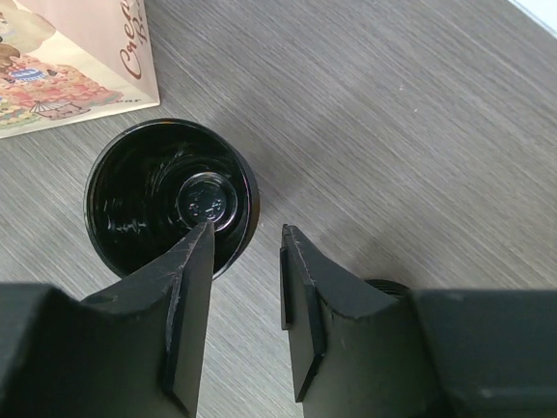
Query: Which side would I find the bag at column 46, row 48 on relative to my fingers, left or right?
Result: left
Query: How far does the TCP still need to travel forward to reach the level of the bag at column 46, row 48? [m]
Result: around 0.107 metres
